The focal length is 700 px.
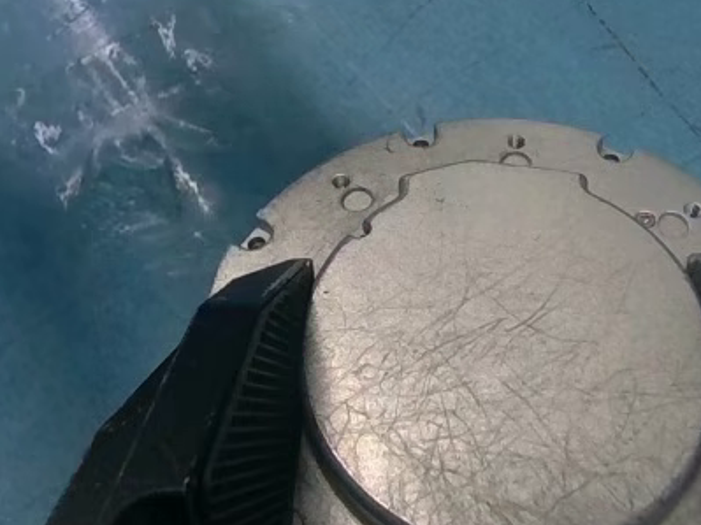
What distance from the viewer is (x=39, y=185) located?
0.176m

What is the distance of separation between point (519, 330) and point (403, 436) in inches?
0.81

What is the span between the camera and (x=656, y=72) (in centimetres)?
16.5

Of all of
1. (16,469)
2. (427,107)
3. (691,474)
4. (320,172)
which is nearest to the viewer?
(691,474)

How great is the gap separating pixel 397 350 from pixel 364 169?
0.127ft

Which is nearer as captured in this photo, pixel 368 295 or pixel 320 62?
pixel 368 295

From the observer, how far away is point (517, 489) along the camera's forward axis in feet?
0.265

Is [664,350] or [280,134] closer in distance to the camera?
[664,350]

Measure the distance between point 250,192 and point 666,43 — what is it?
11.3 cm

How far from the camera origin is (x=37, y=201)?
0.174 meters

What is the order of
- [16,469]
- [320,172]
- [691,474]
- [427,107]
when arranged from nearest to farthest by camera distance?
[691,474] → [320,172] → [16,469] → [427,107]

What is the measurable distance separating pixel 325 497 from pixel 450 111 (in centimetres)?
10.8

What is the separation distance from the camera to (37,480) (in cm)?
14.2

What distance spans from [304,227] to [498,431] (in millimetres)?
47

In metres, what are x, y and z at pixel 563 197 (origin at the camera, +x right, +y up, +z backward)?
(0.033, 0.010, -0.103)

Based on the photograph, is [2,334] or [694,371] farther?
[2,334]

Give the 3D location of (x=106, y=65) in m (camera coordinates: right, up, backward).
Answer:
(-0.067, 0.054, -0.193)

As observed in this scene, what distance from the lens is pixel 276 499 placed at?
83 mm

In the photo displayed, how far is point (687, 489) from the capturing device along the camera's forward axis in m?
0.082

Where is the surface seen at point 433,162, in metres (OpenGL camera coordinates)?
(0.014, 0.017, -0.118)

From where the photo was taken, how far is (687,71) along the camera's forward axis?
16.4 centimetres

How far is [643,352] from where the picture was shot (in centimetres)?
8.8
